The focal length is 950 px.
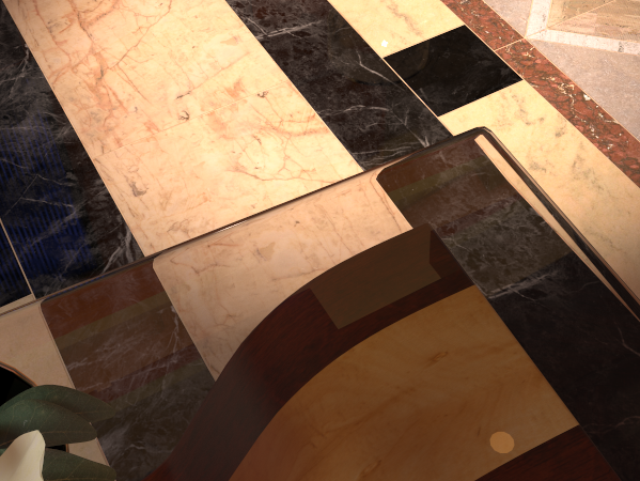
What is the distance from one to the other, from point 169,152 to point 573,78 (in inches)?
37.6

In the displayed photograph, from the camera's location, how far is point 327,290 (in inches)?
49.7

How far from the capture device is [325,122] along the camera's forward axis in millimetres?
2147

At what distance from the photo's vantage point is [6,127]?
216 cm

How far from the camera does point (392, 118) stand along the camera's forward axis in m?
2.15

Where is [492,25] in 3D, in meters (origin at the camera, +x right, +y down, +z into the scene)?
(0.43, -0.54, 2.34)

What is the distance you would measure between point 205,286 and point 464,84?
114 centimetres

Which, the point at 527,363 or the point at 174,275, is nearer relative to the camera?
the point at 527,363

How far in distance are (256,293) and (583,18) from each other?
145 centimetres

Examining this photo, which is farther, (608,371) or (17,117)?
(17,117)

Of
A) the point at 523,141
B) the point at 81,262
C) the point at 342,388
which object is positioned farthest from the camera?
the point at 523,141

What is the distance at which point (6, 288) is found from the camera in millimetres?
1883

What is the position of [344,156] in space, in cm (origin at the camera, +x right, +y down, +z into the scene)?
(5, -19, 208)

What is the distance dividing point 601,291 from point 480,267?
0.16 metres

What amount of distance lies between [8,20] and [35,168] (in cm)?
54

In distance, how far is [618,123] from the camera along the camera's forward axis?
2.12 meters

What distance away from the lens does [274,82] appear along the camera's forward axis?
7.32 feet

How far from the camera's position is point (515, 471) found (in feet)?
3.61

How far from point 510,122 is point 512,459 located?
1.16 m

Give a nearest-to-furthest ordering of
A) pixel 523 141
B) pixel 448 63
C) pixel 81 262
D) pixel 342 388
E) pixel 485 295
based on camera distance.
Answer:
pixel 342 388
pixel 485 295
pixel 81 262
pixel 523 141
pixel 448 63

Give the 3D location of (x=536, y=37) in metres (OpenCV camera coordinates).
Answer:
(0.53, -0.50, 2.31)

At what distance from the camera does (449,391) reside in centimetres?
117

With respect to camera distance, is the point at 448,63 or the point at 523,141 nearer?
the point at 523,141
